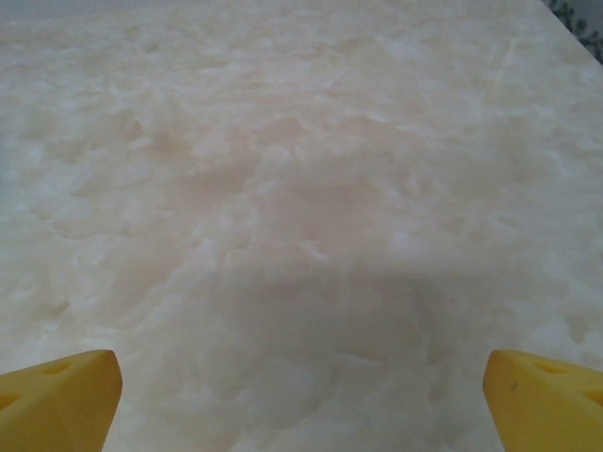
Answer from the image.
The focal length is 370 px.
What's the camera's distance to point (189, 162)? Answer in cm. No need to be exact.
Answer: 26 cm.
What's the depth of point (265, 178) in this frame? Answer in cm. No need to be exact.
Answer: 25 cm.
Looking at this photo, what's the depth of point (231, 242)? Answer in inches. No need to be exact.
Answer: 9 in.
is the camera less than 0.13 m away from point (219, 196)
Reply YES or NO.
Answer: NO.
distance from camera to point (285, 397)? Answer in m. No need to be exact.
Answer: 0.17 m.
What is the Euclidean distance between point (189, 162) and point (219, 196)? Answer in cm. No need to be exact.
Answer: 4 cm.
